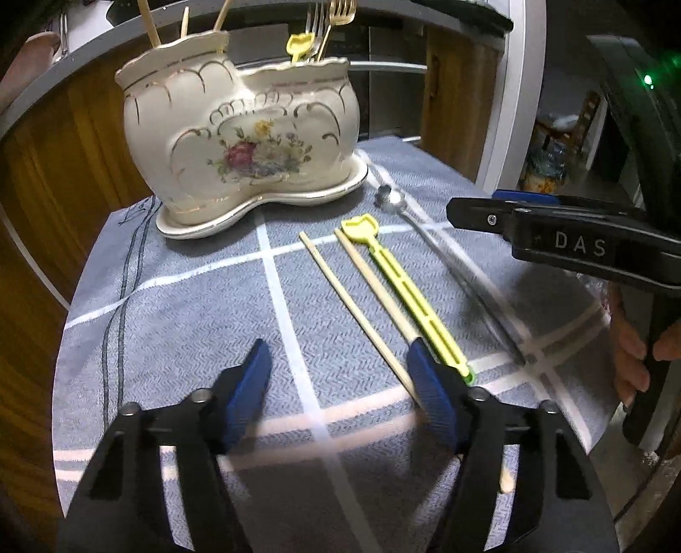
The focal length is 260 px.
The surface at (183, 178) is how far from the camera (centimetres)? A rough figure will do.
Roughly 14 cm from the viewpoint.
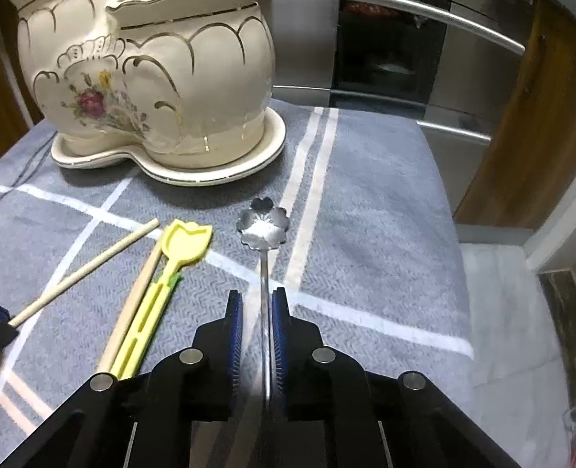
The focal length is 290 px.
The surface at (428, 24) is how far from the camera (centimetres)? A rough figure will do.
Roughly 35 cm from the viewpoint.
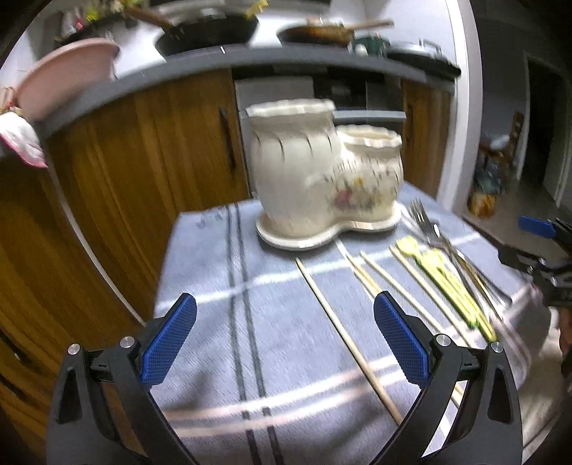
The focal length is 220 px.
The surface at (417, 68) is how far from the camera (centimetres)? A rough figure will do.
Roughly 55 cm from the viewpoint.
